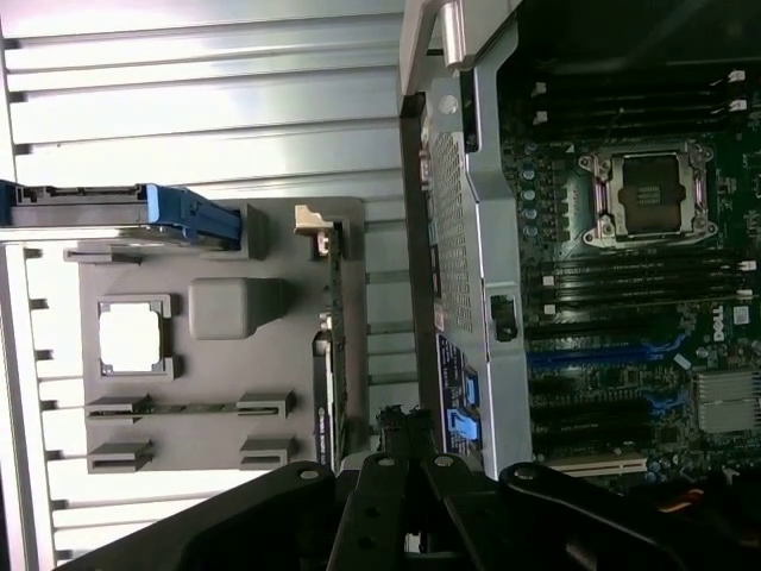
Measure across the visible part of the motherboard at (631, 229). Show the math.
Actual size ≈ 30.4 cm
Opposite edges: (630, 74), (635, 484)
Size in pixels = sqrt((635 - 630)^2 + (484 - 74)^2) = 410 px
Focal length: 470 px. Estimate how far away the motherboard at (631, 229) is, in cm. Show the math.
Depth = focal length * actual size / size in pixels = 470 * 30.4 / 410 = 34.8 cm
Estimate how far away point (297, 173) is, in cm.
36.0
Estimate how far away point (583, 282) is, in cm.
34.4
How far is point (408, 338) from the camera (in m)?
0.365
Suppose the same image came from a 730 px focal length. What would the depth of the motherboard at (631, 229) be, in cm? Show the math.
Depth = focal length * actual size / size in pixels = 730 * 30.4 / 410 = 54.1 cm
